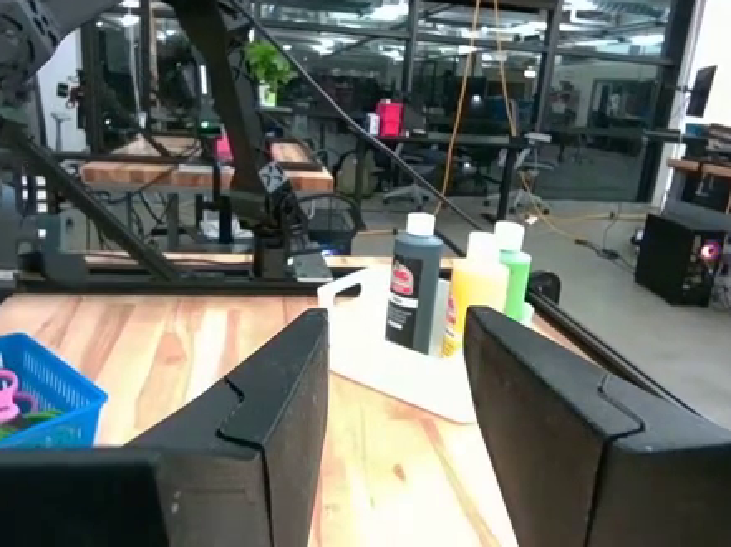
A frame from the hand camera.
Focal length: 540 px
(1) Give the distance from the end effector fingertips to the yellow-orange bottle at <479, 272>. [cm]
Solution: Approx. 35.6cm
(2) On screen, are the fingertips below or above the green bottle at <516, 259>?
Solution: Below
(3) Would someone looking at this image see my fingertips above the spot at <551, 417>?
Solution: Yes
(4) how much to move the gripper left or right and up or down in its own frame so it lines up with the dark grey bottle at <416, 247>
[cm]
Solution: 4.8cm right, 13.3cm down
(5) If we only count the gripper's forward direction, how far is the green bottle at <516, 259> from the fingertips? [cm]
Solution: Approx. 37.7cm
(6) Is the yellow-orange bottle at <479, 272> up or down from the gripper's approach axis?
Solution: Down
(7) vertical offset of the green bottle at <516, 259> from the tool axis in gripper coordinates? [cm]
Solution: 13.3cm down
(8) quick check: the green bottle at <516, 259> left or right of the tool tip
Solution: Right
